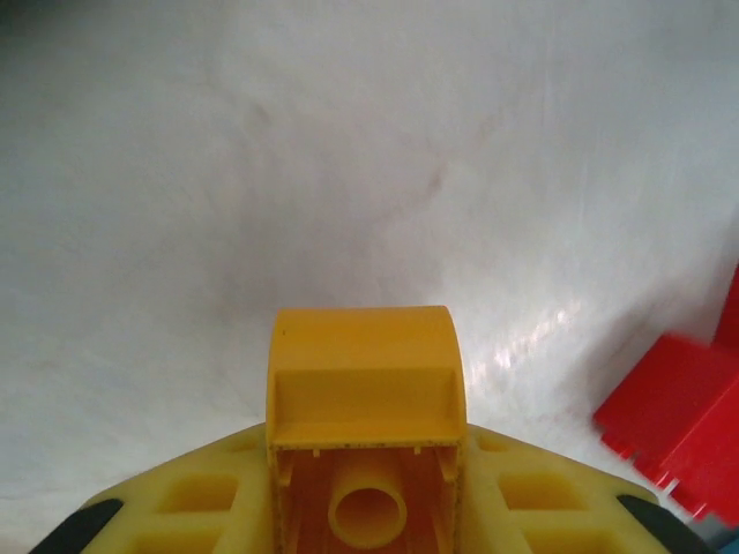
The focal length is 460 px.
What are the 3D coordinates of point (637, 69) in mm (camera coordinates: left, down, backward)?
(-85, -65, -139)

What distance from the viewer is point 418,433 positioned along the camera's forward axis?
7.1 cm

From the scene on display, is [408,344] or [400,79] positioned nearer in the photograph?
[408,344]

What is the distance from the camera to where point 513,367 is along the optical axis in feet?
0.482

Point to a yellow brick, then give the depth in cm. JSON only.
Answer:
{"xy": [364, 382], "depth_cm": 7.2}

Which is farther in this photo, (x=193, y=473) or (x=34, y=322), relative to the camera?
(x=34, y=322)

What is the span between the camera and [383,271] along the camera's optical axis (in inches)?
5.48

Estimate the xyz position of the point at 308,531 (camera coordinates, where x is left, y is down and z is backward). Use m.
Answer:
(0.010, 0.045, -0.079)

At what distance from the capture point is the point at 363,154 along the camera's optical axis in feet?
0.441

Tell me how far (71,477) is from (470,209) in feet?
0.486

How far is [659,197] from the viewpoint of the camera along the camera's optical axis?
145 millimetres

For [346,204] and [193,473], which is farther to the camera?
[346,204]

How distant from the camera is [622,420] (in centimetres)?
14.1

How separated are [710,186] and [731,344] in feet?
0.170

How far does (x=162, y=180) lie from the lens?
130mm

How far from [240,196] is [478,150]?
73 millimetres

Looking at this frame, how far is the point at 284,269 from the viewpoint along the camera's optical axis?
0.447 ft
